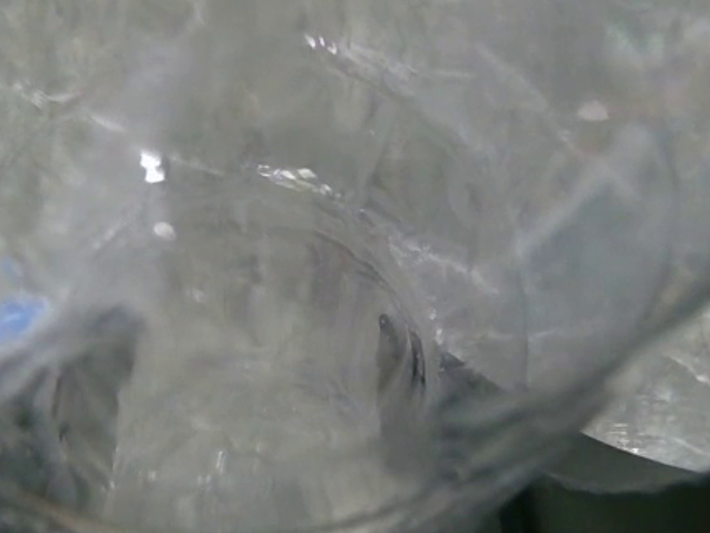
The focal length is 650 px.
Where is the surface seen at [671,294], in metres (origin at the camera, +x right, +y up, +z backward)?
(0.119, -0.011, -0.260)

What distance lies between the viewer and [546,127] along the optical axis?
0.272 metres

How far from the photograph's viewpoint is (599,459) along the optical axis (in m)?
0.079

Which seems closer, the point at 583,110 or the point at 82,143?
the point at 583,110

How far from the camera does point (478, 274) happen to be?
0.270 metres

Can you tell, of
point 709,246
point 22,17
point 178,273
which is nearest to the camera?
point 709,246

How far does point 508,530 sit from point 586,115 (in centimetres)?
22.9

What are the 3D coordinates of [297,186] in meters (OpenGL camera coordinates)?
(-0.026, 0.035, -0.285)

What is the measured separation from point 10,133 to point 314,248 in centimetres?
16.7

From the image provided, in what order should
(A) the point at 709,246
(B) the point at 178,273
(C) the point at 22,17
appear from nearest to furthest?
(A) the point at 709,246 → (B) the point at 178,273 → (C) the point at 22,17

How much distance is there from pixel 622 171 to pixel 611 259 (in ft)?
0.117

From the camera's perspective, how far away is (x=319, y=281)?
28.0 centimetres

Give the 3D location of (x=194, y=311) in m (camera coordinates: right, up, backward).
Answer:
(-0.070, -0.019, -0.278)

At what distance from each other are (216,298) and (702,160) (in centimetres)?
20.3

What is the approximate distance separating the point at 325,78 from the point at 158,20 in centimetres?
9.1

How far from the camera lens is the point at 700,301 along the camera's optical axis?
25.9 centimetres

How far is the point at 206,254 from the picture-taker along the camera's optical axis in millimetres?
288

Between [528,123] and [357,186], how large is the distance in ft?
0.243

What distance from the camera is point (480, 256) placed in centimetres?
27.1

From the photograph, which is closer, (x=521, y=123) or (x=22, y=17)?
(x=521, y=123)

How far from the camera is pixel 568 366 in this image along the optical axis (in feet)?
0.855

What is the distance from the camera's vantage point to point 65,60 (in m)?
0.308
